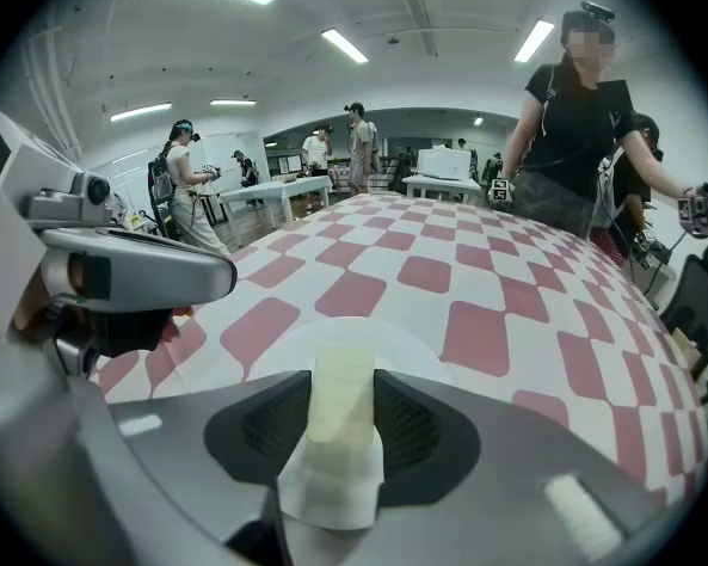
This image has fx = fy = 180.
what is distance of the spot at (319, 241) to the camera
around 346 millimeters
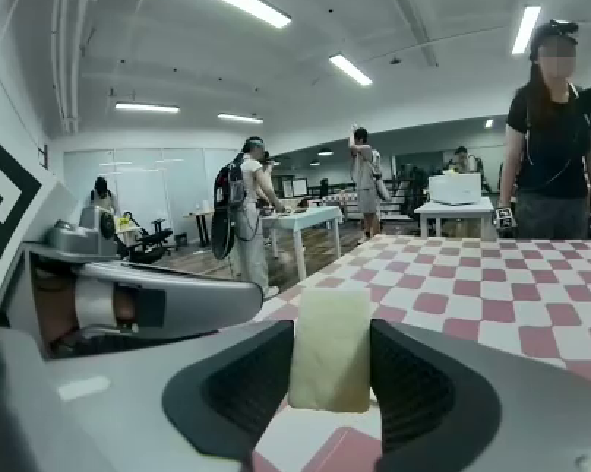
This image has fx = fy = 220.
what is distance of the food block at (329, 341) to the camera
around 99 millimeters
